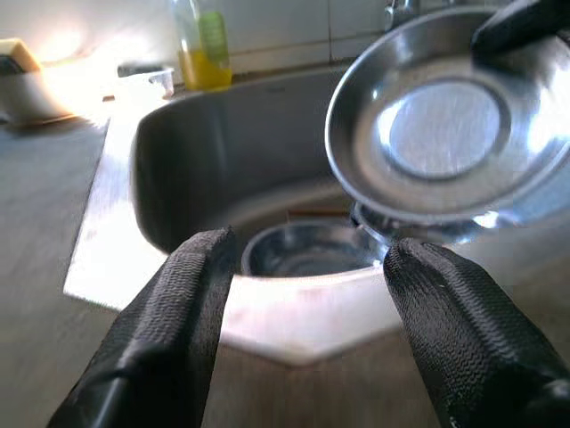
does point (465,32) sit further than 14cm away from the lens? yes
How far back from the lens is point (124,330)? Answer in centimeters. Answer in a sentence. The camera is 6.2cm from point (124,330).
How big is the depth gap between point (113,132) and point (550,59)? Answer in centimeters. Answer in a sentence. The gap is 16.4cm.
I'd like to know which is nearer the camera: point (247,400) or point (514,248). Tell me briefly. Point (247,400), I think.
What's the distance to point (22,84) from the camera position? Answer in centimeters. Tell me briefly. Somewhere near 39.5cm.
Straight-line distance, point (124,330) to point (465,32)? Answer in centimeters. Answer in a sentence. It's about 25.0cm.
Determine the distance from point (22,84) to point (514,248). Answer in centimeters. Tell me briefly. Looks like 48.4cm.
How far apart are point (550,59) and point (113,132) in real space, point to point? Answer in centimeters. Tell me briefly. Close to 36.3cm.
